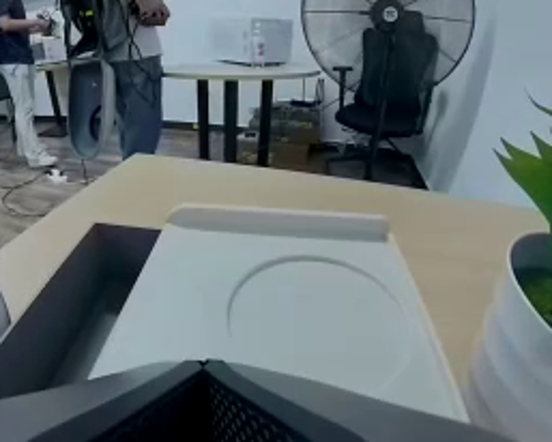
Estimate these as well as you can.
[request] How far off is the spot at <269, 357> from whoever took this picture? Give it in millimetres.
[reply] 124 millimeters
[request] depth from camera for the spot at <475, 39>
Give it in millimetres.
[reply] 1386 millimeters
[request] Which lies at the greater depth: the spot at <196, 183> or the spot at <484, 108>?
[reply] the spot at <484, 108>
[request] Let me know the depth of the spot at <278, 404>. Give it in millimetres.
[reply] 82 millimeters
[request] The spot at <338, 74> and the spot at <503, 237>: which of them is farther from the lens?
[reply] the spot at <338, 74>
